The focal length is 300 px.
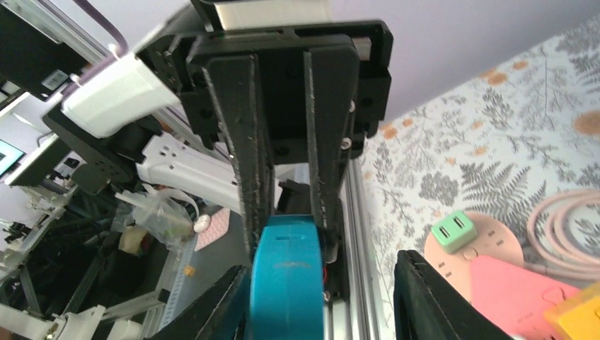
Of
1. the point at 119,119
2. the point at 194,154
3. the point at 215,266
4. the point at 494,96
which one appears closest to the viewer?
the point at 119,119

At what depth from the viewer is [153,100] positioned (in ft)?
0.97

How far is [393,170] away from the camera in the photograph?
55.4cm

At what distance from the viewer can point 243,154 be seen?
0.341 feet

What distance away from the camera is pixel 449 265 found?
13.89 inches

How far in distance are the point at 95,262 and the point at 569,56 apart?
3603 millimetres

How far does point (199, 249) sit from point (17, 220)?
3.23m

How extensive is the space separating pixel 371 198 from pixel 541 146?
0.26 metres

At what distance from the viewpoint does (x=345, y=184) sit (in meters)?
0.61

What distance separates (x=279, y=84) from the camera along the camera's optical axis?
13.2cm

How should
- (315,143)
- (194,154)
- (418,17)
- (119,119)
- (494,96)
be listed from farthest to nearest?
(418,17)
(494,96)
(194,154)
(119,119)
(315,143)

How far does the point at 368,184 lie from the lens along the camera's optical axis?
0.57 meters

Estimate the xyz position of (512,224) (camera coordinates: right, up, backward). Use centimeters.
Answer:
(26.4, -6.5, -37.6)

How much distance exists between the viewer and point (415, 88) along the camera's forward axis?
0.64 m

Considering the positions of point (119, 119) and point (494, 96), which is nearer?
point (119, 119)

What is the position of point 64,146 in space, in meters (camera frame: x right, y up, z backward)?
(-0.573, 0.062, -0.726)

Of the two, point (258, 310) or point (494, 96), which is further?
point (494, 96)

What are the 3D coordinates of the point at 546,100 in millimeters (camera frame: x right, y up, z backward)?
(364, 106, -446)

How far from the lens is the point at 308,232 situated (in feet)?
0.28

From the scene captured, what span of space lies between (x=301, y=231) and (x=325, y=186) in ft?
0.06

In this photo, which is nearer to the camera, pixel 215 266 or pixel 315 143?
pixel 315 143

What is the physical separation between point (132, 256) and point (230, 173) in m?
2.91

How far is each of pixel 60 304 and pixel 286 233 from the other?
12.098 feet
